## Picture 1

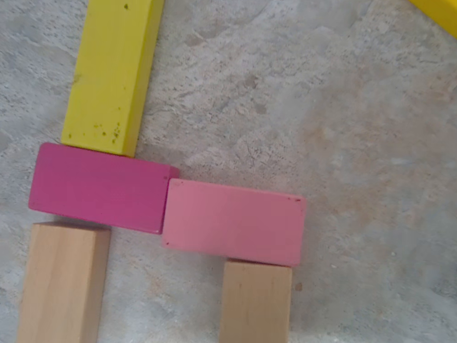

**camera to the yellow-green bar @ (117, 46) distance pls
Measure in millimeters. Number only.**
141

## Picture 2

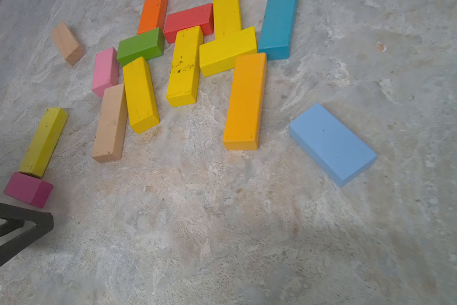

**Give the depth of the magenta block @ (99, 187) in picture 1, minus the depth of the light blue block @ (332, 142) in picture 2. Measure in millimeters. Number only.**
-40

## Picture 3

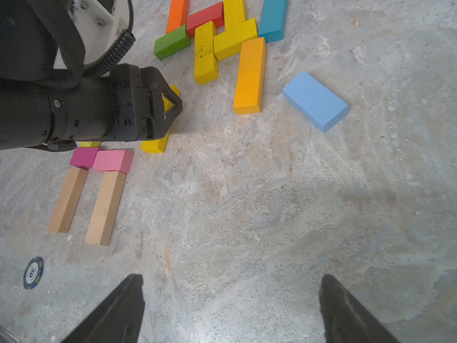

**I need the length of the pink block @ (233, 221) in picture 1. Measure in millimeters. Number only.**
61

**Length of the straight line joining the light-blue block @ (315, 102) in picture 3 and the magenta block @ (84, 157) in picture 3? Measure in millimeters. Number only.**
341

